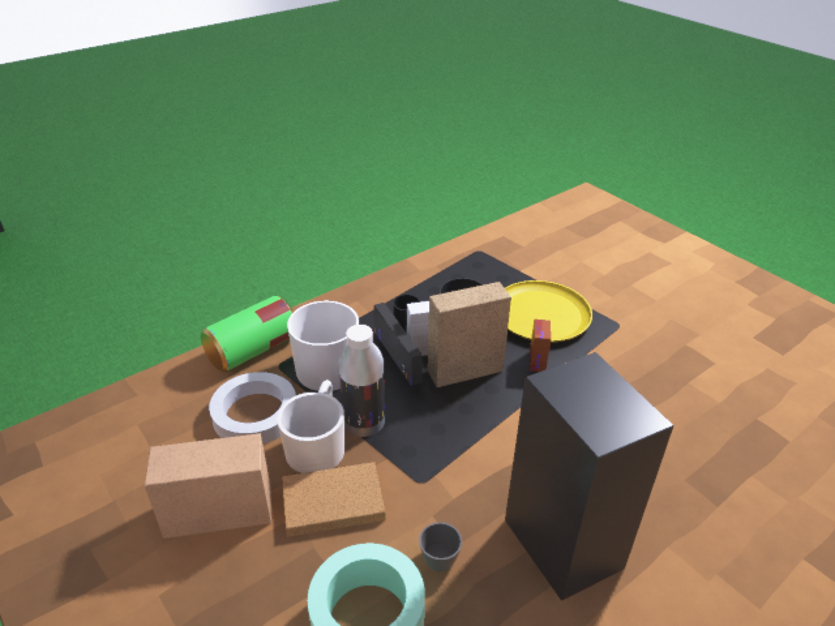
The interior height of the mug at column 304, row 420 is 6 centimetres.
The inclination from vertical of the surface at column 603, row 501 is 0°.
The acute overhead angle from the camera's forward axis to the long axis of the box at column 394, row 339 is 26°.
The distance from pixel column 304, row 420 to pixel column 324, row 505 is 13 centimetres.
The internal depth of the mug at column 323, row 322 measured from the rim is 8 centimetres.
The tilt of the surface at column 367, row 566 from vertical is 0°.
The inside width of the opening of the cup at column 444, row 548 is 4 centimetres.
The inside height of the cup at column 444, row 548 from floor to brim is 3 centimetres.
